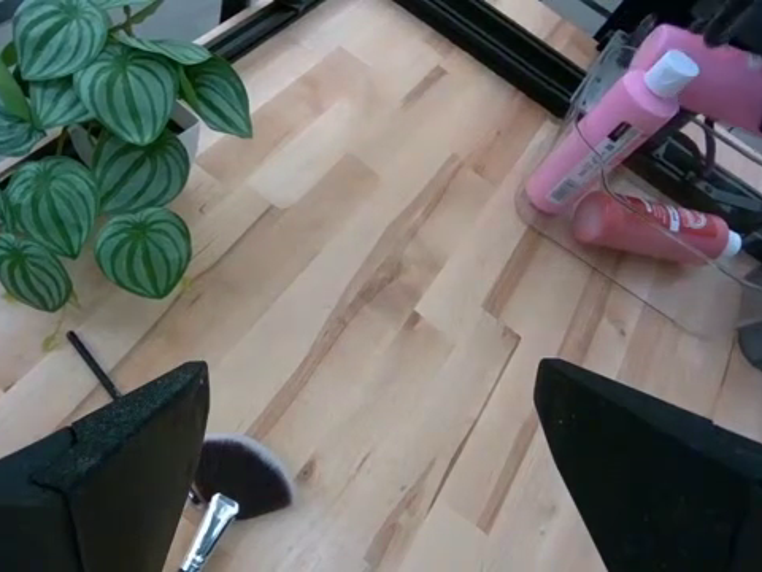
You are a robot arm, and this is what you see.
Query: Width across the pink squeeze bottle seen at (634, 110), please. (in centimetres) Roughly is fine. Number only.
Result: 5
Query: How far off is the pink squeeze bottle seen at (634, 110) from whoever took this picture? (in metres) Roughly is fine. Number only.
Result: 0.38
